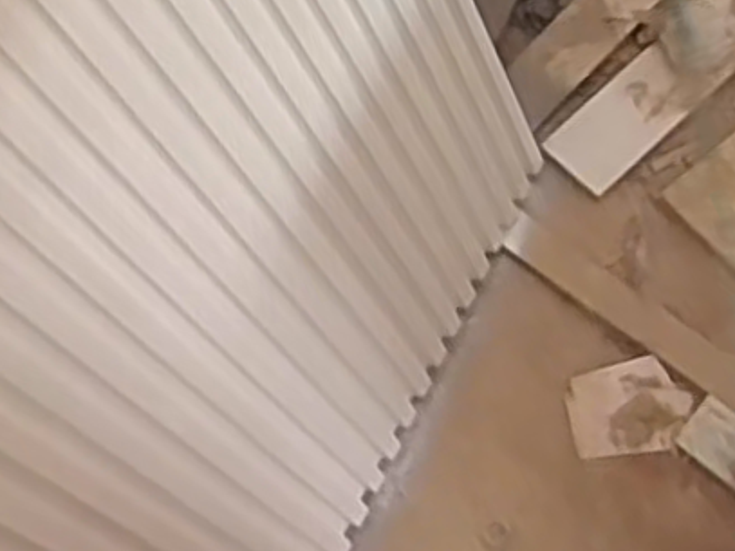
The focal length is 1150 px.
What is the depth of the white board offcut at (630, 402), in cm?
148.6
